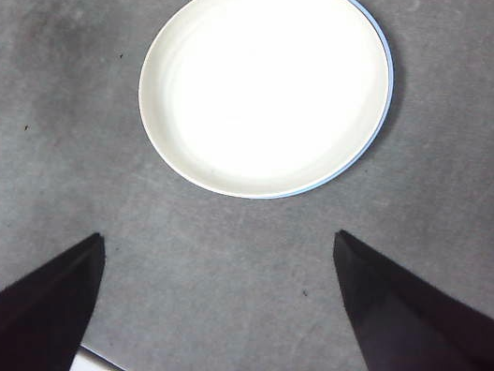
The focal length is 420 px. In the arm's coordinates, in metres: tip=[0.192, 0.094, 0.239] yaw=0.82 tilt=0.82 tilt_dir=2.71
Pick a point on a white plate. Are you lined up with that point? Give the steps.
White plate: pixel (266, 82)
Where the gripper would land, going straight down: (310, 292)
Offset right in the picture ≈ -0.024 m
Offset up in the picture ≈ 0.176 m
Picture right, in the arm's axes = (cos(yaw), sin(yaw)) = (cos(0.82), sin(0.82)) = (0.682, 0.731)
Picture up, in the arm's axes = (-sin(yaw), cos(yaw)) = (-0.731, 0.682)
Move = offset right × picture right + offset up × picture up = -0.024 × (0.682, 0.731) + 0.176 × (-0.731, 0.682) = (-0.145, 0.102) m
Target = tip + move = (0.192, 0.094) + (-0.145, 0.102) = (0.047, 0.196) m
Length of the move = √((-0.145)² + 0.102²) = 0.177 m
Lined up (within 0.02 m)? 0.177 ≥ 0.02, so no
